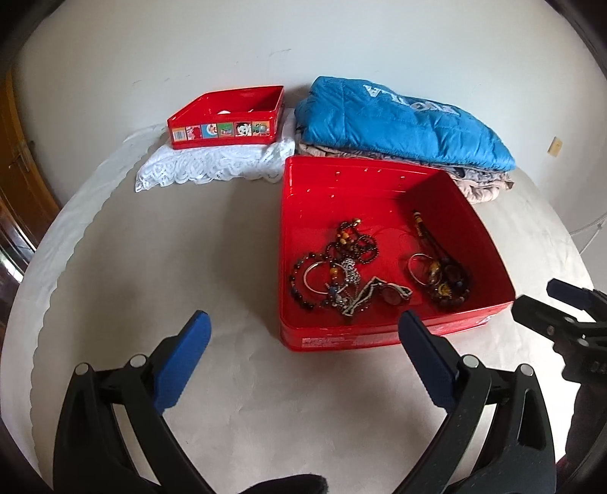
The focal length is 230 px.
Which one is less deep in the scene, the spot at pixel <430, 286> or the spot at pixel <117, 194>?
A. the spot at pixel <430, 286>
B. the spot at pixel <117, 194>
A.
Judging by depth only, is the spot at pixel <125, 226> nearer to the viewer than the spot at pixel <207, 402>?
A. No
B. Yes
A.
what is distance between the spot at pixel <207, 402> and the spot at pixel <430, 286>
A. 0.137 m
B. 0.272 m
B.
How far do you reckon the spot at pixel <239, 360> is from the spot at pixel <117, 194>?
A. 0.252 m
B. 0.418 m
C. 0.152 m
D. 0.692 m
B.
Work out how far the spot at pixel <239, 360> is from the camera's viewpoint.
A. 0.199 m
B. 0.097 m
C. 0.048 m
A.
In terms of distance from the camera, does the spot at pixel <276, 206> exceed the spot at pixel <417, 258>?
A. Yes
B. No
A.
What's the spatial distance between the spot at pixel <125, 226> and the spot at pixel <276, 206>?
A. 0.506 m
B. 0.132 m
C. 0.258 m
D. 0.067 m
C.
